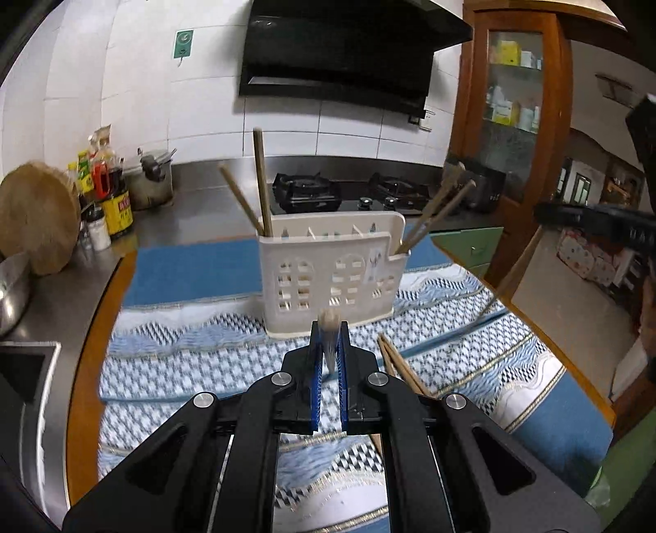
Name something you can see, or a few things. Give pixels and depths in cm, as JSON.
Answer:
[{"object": "wooden cabinet", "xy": [512, 107], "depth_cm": 90.4}, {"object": "white slotted utensil holder", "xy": [332, 279], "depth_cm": 29.3}, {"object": "patterned blue cloth", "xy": [197, 369], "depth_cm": 25.6}]

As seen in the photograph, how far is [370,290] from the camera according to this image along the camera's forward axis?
1.079ft

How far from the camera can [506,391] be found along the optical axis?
25.7 centimetres

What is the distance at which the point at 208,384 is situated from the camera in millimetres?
243

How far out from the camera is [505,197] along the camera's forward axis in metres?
1.06

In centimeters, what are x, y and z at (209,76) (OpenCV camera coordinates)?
(-47.9, -74.6, 70.6)

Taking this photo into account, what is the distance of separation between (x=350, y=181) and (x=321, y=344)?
116.5 centimetres

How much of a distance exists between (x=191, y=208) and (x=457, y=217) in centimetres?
101.3

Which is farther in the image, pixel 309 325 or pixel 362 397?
pixel 309 325

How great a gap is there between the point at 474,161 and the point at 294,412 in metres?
1.25

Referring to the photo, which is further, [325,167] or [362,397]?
[325,167]

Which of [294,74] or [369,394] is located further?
[294,74]

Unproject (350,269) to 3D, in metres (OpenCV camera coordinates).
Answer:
(0.023, 0.004, 0.294)

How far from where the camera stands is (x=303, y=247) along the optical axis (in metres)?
0.26

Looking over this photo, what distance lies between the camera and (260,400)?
0.07m

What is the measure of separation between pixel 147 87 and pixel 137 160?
35.6 cm

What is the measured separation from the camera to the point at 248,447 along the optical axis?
0.162ft

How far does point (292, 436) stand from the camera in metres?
0.21
